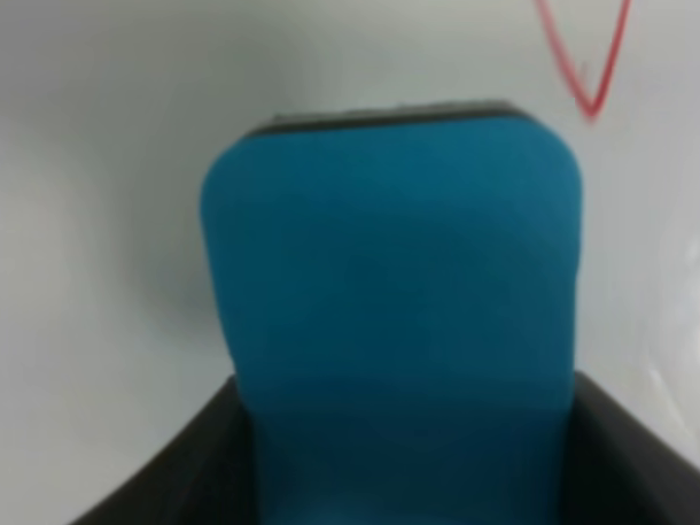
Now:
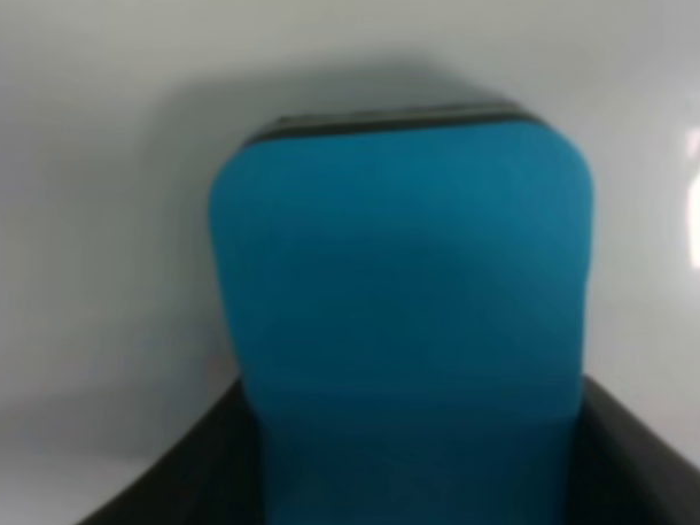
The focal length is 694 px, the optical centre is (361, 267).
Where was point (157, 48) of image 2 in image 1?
out of view
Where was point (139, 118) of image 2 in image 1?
out of view
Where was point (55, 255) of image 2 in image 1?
out of view
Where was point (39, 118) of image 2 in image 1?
out of view
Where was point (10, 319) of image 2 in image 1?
out of view
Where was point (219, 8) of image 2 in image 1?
out of view
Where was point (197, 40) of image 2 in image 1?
out of view
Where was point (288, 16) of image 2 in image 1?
out of view
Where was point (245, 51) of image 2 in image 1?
out of view
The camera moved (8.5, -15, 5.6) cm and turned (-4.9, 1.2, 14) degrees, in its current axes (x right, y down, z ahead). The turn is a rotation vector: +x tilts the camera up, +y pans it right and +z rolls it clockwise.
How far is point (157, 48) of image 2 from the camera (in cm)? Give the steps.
Match in image 1: out of view, so can't triangulate
Depth ≈ 10.9 cm
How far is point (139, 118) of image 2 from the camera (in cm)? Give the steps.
Match in image 1: out of view, so can't triangulate
Depth ≈ 11.2 cm
